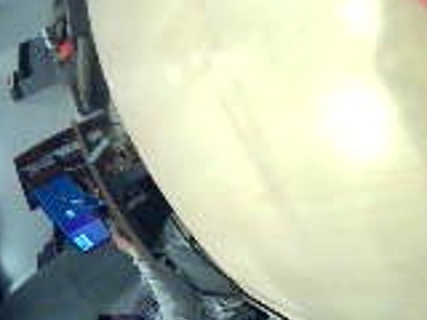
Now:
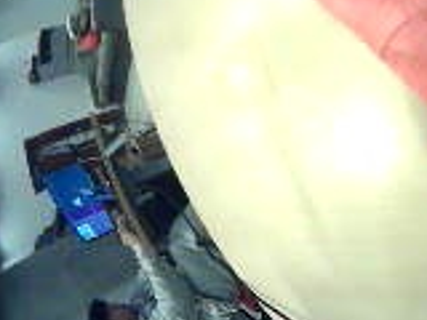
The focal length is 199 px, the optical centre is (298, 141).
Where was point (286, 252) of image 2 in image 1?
[263, 244]
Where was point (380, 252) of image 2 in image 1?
[368, 238]
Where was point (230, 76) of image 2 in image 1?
[174, 42]
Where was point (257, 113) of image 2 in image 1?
[203, 80]
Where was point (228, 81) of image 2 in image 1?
[172, 49]
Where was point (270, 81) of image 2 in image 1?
[212, 36]
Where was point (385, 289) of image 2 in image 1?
[380, 281]
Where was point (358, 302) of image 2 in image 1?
[351, 296]
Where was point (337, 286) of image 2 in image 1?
[324, 280]
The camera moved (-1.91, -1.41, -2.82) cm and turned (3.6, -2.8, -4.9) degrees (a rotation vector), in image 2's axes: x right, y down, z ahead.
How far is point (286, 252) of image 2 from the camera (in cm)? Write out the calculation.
Match in image 1: (263, 244)
Lens distortion: too large to triangulate
Depth ≈ 18.4 cm
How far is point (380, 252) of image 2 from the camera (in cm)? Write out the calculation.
Match in image 1: (368, 238)
Lens distortion: too large to triangulate
Depth ≈ 12.5 cm
